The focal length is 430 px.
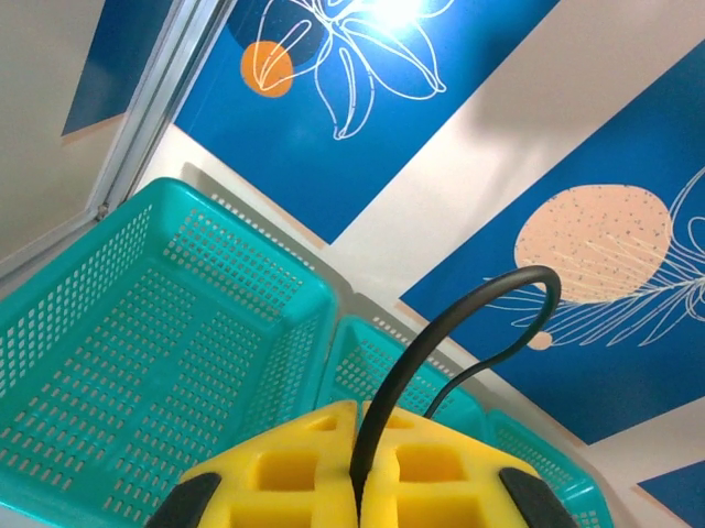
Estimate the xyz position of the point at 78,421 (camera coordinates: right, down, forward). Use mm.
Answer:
(-246, 142, 384)

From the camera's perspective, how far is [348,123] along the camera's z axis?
1.638ft

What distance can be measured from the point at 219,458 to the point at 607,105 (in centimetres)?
50.5

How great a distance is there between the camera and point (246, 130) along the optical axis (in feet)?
1.727

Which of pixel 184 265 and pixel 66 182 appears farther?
pixel 184 265

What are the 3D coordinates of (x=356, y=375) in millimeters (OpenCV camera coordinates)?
(4, 155, 596)

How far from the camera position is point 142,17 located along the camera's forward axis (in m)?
0.395

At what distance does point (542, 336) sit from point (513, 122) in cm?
30.5

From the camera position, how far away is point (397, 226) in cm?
55.7

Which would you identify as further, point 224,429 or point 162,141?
point 162,141

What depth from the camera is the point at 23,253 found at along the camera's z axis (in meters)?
0.483

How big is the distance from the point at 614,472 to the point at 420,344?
0.860 meters

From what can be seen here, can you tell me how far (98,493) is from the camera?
1.187ft

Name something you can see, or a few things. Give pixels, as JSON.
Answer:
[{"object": "bright glare", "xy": [397, 11]}]

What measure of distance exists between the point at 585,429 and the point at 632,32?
0.569 metres

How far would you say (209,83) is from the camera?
50.3 centimetres

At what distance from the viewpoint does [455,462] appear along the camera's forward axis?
7.0cm

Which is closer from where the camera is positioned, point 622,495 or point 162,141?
point 162,141
